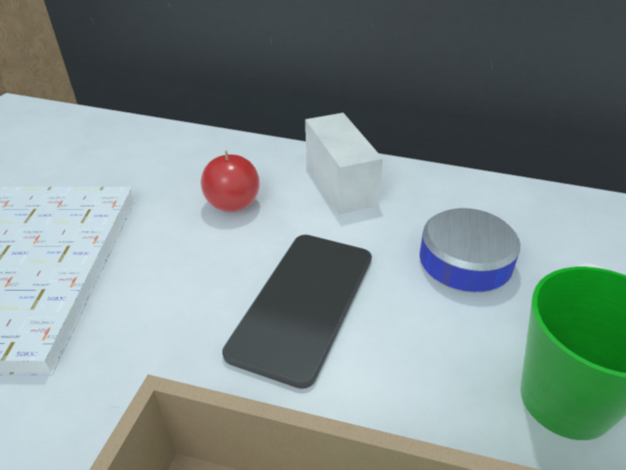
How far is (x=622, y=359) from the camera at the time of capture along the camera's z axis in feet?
1.185

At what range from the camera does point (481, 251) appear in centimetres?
44.8

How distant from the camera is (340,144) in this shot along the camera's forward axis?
54.4 centimetres

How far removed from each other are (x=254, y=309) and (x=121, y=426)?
168mm

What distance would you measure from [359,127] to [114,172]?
0.360 metres

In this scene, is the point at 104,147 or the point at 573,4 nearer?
the point at 573,4

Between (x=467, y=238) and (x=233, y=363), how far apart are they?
227 mm

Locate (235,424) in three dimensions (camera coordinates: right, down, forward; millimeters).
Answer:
(-45, 109, 300)

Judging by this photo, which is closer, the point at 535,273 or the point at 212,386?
the point at 212,386

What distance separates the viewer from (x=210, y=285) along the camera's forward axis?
0.470 m

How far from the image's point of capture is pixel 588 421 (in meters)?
0.330

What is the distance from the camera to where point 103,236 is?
497 mm

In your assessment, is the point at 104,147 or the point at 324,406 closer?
the point at 324,406

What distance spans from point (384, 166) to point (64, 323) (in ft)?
1.242

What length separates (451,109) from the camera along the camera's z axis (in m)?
0.723

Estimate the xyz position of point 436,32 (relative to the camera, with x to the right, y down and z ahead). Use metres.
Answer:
(0.157, -0.258, 0.667)

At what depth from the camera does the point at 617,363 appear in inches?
14.39
